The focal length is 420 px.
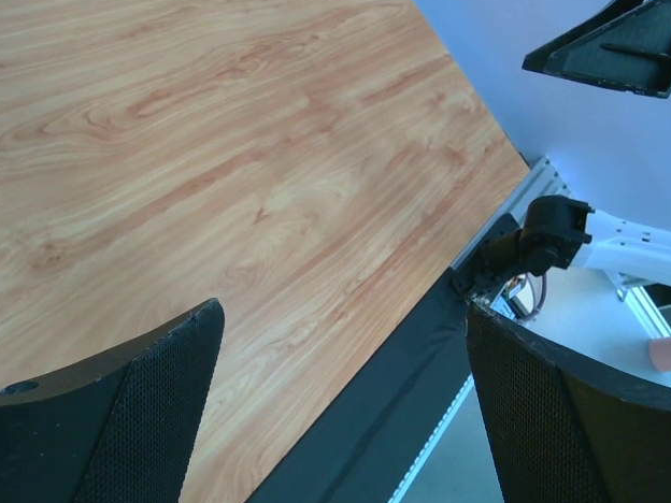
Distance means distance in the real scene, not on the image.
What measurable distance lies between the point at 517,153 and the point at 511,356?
0.745 metres

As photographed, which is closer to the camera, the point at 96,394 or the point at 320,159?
the point at 96,394

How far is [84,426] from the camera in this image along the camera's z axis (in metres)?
0.071

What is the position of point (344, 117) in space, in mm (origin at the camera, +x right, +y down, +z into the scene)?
(13, -181, 569)

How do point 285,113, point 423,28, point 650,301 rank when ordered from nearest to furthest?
point 285,113, point 423,28, point 650,301

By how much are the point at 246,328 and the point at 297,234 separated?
0.398 ft

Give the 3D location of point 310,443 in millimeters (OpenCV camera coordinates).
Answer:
(-25, 191, 416)

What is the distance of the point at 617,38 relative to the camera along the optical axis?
27.3 centimetres

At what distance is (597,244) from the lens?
19.14 inches

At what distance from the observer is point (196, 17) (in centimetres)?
49.6

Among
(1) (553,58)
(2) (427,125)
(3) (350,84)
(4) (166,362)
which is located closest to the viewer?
(4) (166,362)

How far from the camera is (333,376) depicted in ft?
1.483

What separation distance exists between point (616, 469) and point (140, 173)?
434 millimetres

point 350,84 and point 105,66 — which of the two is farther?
point 350,84

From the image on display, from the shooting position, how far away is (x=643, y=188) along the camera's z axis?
0.723 meters

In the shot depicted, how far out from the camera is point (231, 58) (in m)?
0.505

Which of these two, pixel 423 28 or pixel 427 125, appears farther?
pixel 423 28

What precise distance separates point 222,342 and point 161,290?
74 mm

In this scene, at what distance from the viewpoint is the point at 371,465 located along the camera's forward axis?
438 mm

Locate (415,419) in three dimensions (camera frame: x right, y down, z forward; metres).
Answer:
(0.093, 0.195, 0.481)

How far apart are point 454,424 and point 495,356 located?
440mm

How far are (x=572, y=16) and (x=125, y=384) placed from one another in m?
0.807

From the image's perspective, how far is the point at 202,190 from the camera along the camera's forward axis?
439 millimetres
